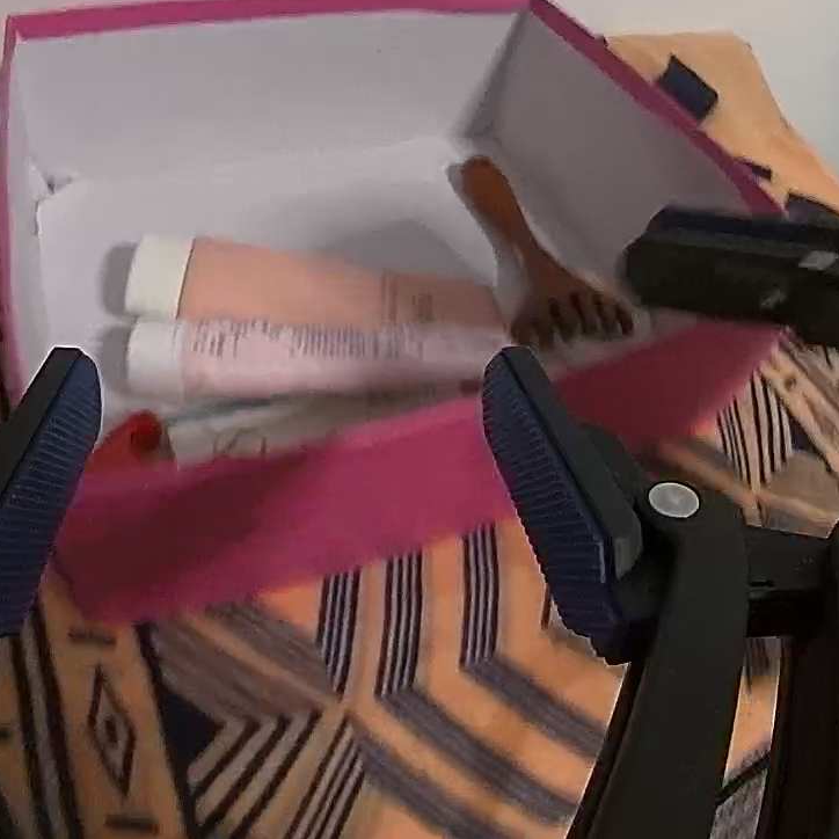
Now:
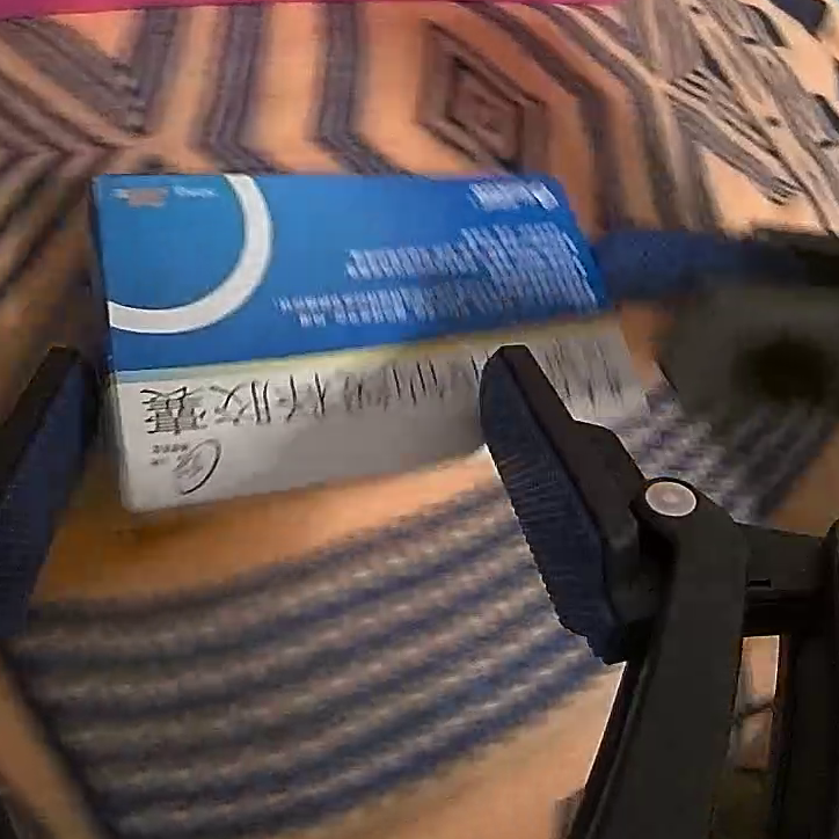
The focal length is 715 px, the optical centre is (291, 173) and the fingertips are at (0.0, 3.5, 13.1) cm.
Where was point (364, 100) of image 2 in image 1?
[502, 623]
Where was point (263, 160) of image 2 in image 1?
[428, 700]
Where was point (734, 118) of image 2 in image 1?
[825, 493]
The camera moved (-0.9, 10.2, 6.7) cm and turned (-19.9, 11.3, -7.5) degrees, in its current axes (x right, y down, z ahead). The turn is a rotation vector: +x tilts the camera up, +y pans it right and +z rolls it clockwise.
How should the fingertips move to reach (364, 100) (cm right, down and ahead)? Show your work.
Same point in image 1: (502, 623)
Lens distortion: too large to triangulate
Depth by eye ~ 19.4 cm
Right of the camera = (x - centre x) * depth / focal length = (364 - 291) * 19.4 / 715 = 2.0 cm
Down from the camera = (y - centre y) * depth / focal length = (100 - 173) * 19.4 / 715 = -2.0 cm
From the fingertips = (right, down, depth) - fingertips = (2.0, -2.0, 19.4) - (0.0, 3.5, 13.1) = (2.0, -5.5, 6.3) cm
If I closed now, would that point be between the fingertips? no
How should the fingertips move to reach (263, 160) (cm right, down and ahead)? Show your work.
Same point in image 1: (428, 700)
Lens distortion: too large to triangulate
Depth by eye ~ 17.1 cm
Right of the camera = (x - centre x) * depth / focal length = (263 - 291) * 17.1 / 715 = -0.7 cm
Down from the camera = (y - centre y) * depth / focal length = (160 - 173) * 17.1 / 715 = -0.3 cm
From the fingertips = (right, down, depth) - fingertips = (-0.7, -0.3, 17.1) - (0.0, 3.5, 13.1) = (-0.7, -3.8, 4.0) cm
If I closed now, would that point be between the fingertips? no
